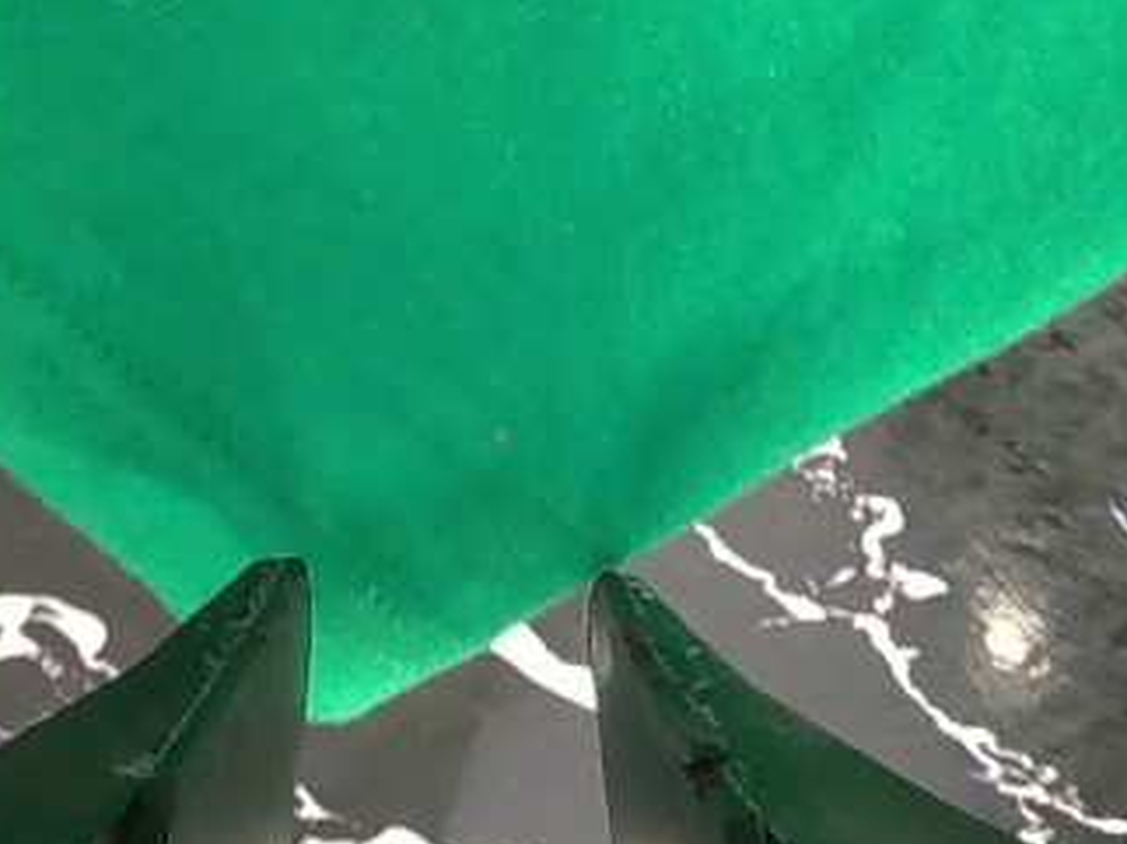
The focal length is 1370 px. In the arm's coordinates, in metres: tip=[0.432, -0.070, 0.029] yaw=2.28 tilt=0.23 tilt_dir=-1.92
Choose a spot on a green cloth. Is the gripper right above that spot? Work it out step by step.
Green cloth: at (411, 64)
Spot straight below the gripper: (461, 539)
Error right in the image ≈ -0.004 m
Error up in the image ≈ 0.058 m
Image right, in the arm's axes = (cos(yaw), sin(yaw)) = (cos(2.28), sin(2.28)) = (-0.651, 0.759)
Image up, in the arm's axes = (-sin(yaw), cos(yaw)) = (-0.759, -0.651)
Move = error right · image right + error up · image up = -0.004 · (-0.651, 0.759) + 0.058 · (-0.759, -0.651) = (-0.041, -0.041) m
Target = tip + move = (0.432, -0.070) + (-0.041, -0.041) = (0.391, -0.111) m
Distance to move = √((-0.041)² + (-0.041)²) = 0.058 m
Lined up (within 0.02 m)? 0.058 ≥ 0.02, so no
